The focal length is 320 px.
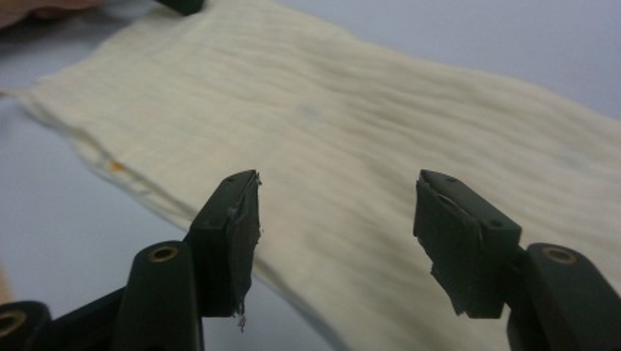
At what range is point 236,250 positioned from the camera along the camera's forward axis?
7.3 centimetres

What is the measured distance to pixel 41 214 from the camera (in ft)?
0.53

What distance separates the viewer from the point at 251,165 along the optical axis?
160 millimetres

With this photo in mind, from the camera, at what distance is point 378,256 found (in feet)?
0.43

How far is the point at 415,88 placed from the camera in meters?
0.17

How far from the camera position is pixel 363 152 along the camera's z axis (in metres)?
0.16

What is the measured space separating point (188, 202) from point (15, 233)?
0.09 meters

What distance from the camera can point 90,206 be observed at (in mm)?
161

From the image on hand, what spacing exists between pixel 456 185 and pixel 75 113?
218 millimetres

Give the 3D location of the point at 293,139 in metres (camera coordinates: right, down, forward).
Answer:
(-0.008, -0.018, 0.166)

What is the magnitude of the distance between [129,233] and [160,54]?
0.13 m

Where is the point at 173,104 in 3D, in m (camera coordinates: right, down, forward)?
(-0.081, -0.042, 0.189)

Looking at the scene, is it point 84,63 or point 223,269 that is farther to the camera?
point 84,63

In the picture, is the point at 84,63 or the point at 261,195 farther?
the point at 84,63

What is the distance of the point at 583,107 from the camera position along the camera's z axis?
15.6 centimetres

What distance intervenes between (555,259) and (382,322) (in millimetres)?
72

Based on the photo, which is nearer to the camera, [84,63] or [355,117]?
[355,117]
